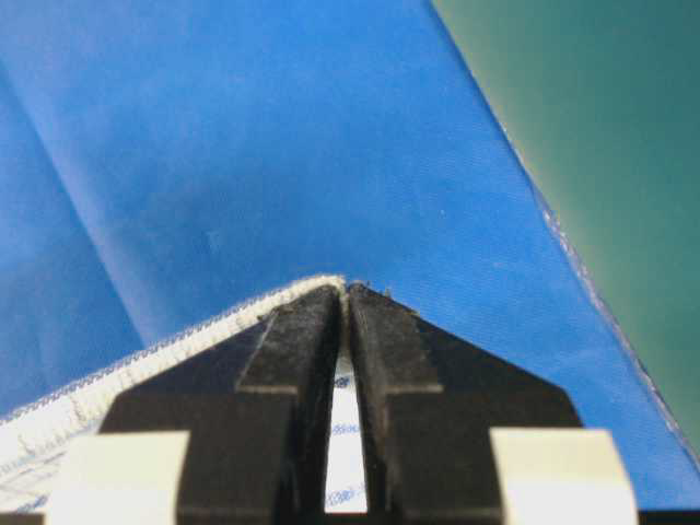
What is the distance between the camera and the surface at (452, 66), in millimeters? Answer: ~313 mm
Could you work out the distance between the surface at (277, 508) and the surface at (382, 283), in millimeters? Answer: ~205 mm
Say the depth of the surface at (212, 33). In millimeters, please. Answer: ~303 mm
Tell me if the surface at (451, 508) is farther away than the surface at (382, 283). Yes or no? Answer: No
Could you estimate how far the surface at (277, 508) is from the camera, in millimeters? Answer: ~80 mm
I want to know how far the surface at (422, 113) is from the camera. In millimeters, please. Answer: ~305 mm
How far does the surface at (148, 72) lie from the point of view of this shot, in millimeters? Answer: ~295 mm
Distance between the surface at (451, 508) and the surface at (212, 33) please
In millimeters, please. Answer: ~268 mm
